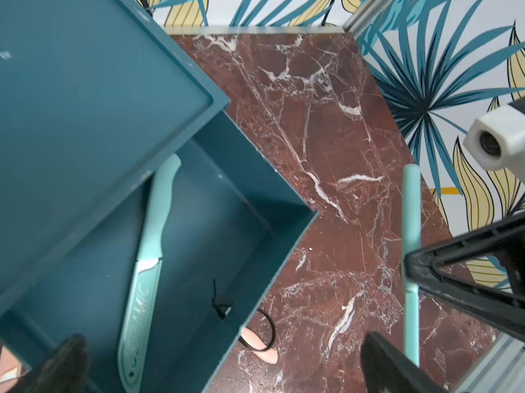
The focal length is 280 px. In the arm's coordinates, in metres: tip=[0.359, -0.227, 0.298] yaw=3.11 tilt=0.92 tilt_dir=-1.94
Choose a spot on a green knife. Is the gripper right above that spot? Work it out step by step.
Green knife: pixel (133, 340)
Spot straight below the gripper: (154, 324)
Offset right in the picture ≈ -0.014 m
Offset up in the picture ≈ -0.008 m
Picture right, in the arm's axes = (cos(yaw), sin(yaw)) = (cos(3.11), sin(3.11)) = (-1.000, 0.032)
Picture up, in the arm's axes = (-sin(yaw), cos(yaw)) = (-0.032, -1.000)
Move = offset right * picture right + offset up * picture up = -0.014 * (-1.000, 0.032) + (-0.008) * (-0.032, -1.000) = (0.014, 0.008) m
New position = tip + move = (0.359, -0.227) + (0.014, 0.008) = (0.373, -0.219) m
Length of the move = sqrt(0.014^2 + 0.008^2) = 0.016 m
Lined up (within 0.02 m)? 0.016 < 0.02, so yes
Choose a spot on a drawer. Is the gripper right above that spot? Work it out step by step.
Drawer: pixel (239, 217)
Spot straight below the gripper: (154, 324)
Offset right in the picture ≈ 0.068 m
Offset up in the picture ≈ 0.082 m
Picture right, in the arm's axes = (cos(yaw), sin(yaw)) = (cos(3.11), sin(3.11)) = (-1.000, 0.032)
Picture up, in the arm's axes = (-sin(yaw), cos(yaw)) = (-0.032, -1.000)
Move = offset right * picture right + offset up * picture up = 0.068 * (-1.000, 0.032) + 0.082 * (-0.032, -1.000) = (-0.071, -0.080) m
New position = tip + move = (0.359, -0.227) + (-0.071, -0.080) = (0.288, -0.307) m
Length of the move = sqrt((-0.071)^2 + (-0.080)^2) = 0.107 m
Lined up (within 0.02 m)? 0.107 >= 0.02, so no
